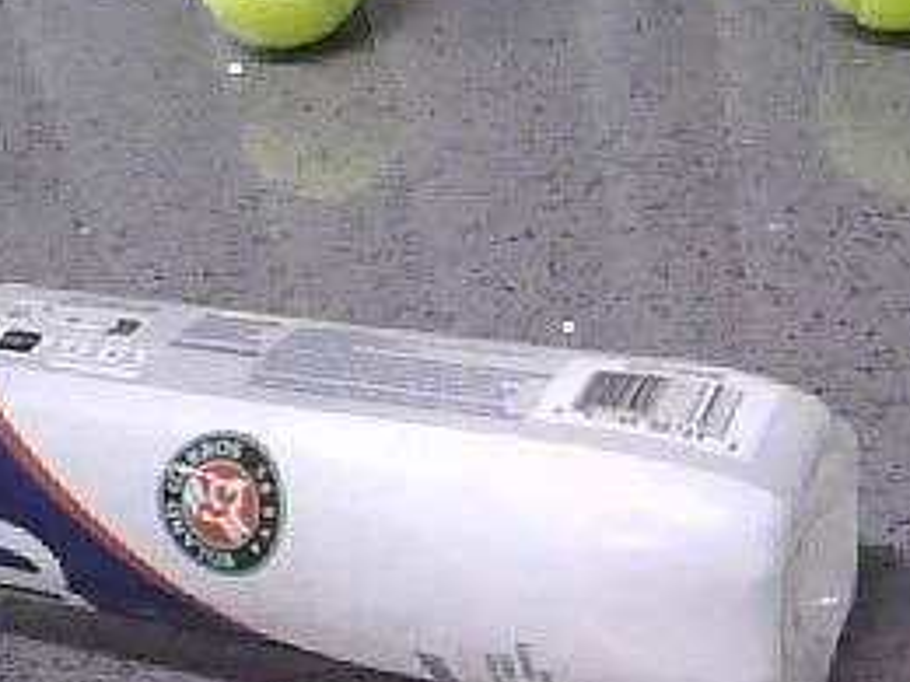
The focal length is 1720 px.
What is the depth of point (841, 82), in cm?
57.9
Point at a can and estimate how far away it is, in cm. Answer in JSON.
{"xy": [610, 536], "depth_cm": 31.2}
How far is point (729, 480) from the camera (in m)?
0.309
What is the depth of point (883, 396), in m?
0.440
